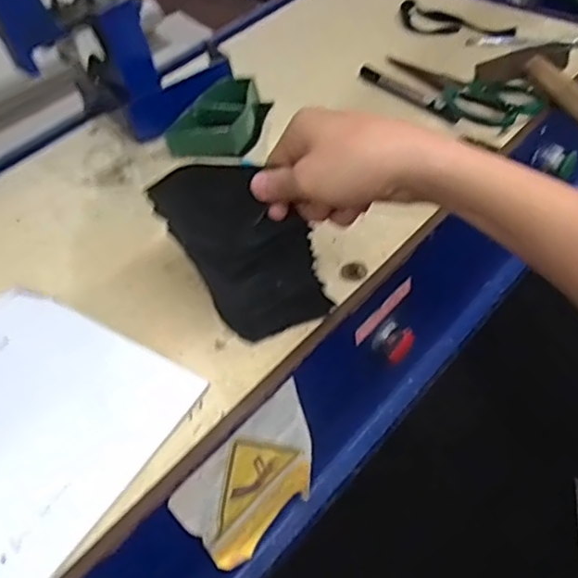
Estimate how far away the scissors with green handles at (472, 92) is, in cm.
65.5
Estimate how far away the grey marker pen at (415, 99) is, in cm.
65.1
